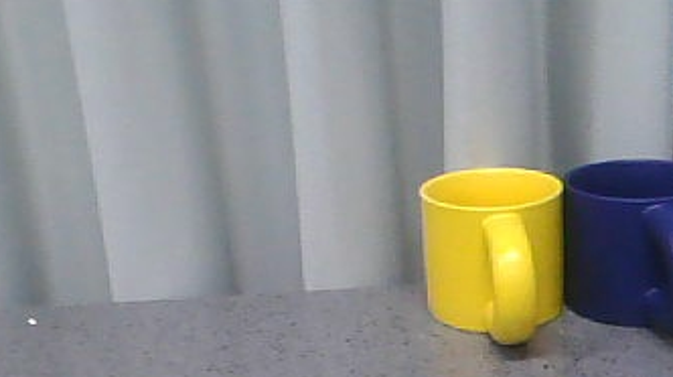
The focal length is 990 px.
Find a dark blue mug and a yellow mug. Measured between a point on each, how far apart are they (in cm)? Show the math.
Dark blue mug: pixel (641, 264), depth ≈ 58.6 cm
Yellow mug: pixel (491, 219), depth ≈ 58.0 cm
Gap across the image ≈ 9.3 cm
Depth gap = 58.6 - 58.0 = 0.6 cm
Straight-line distance = sqrt(gap across the image^2 + depth gap^2) = sqrt(9.3^2 + 0.6^2) = 9.3 cm
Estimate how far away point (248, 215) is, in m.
0.708
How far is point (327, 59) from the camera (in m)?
0.643
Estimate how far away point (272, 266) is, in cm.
71.9
